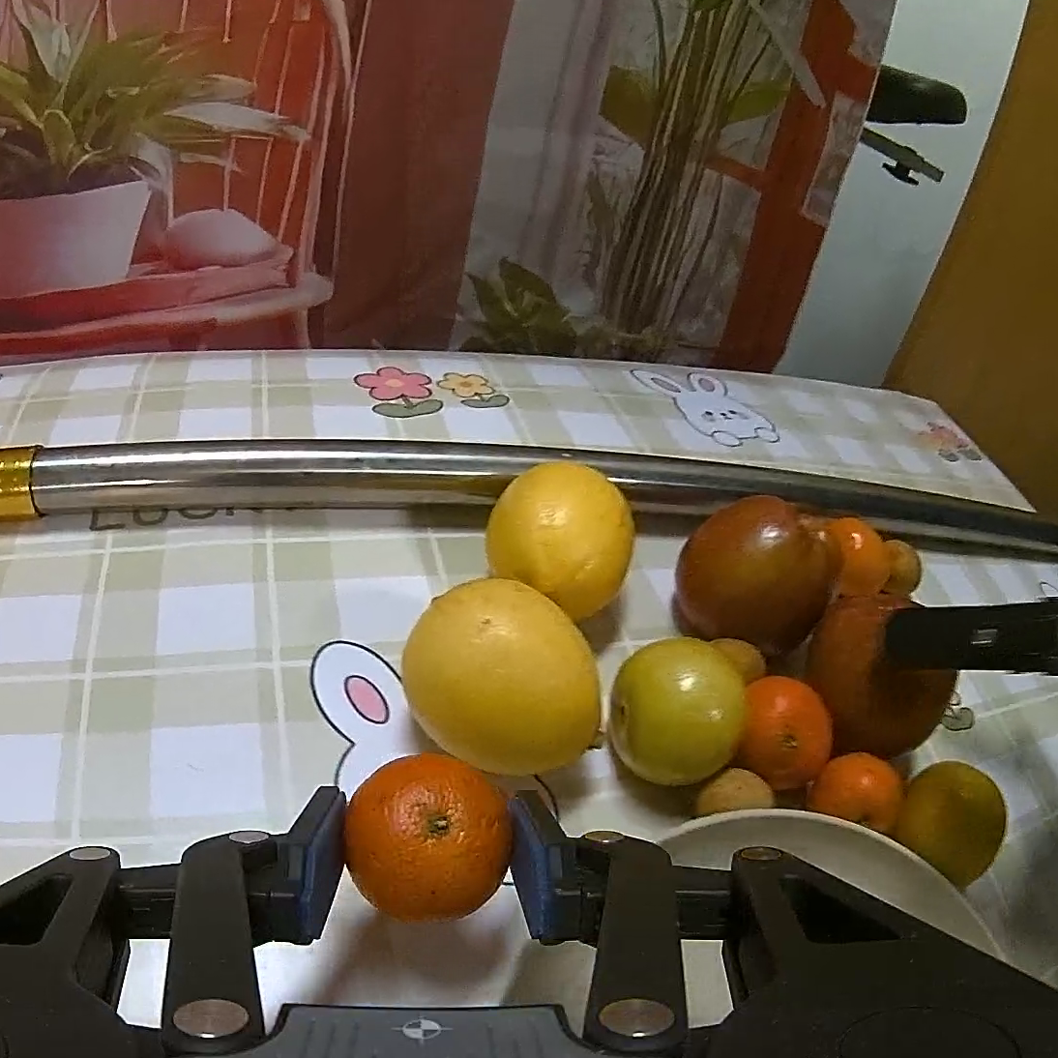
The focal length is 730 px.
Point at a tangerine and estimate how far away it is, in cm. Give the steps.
Location: (428, 828)
Opposite edges: (427, 753), (427, 920)
Apparent size = 920 - 753 = 167 px
True size: about 3.4 cm
Distance from the camera = focal length * true size / apparent size = 730 * 3.4 / 167 = 14.9 cm
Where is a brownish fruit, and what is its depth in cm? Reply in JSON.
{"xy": [885, 711], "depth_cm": 21.2}
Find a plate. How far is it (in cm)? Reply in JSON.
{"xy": [848, 850], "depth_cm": 19.4}
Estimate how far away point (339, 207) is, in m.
0.500
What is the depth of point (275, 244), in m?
0.509
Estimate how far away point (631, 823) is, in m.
0.223
